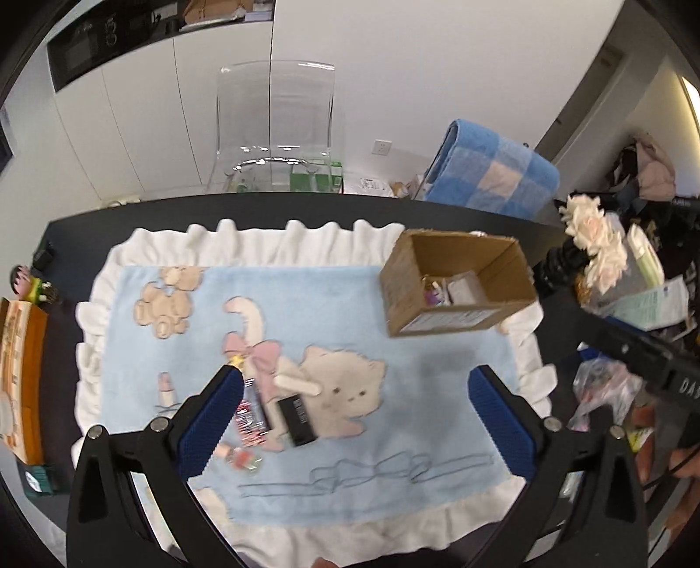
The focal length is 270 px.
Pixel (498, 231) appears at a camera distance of 523 mm.
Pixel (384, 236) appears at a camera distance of 427 mm.
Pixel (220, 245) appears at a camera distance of 368 mm.
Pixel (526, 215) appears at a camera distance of 694 mm.
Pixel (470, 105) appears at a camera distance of 885 mm.
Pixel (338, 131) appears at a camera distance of 1026 mm.
